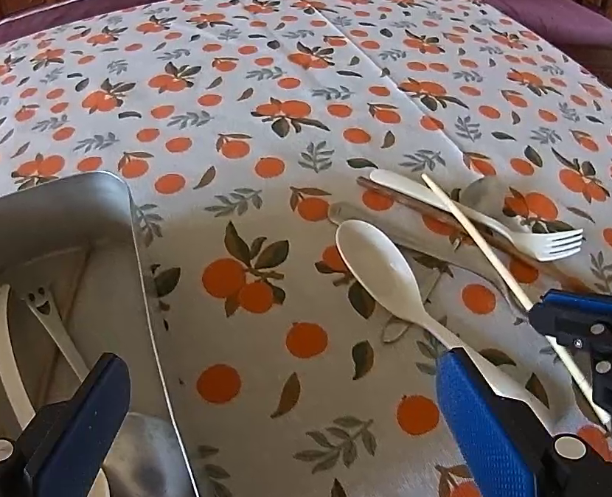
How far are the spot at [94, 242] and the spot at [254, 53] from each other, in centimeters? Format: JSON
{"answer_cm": 27.9}
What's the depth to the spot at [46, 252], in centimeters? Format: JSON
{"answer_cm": 25.1}
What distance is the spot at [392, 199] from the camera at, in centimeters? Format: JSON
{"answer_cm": 29.6}
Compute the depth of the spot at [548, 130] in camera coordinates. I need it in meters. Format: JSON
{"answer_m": 0.366}
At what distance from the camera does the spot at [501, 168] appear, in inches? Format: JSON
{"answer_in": 12.8}
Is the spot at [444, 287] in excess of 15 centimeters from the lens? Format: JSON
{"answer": true}
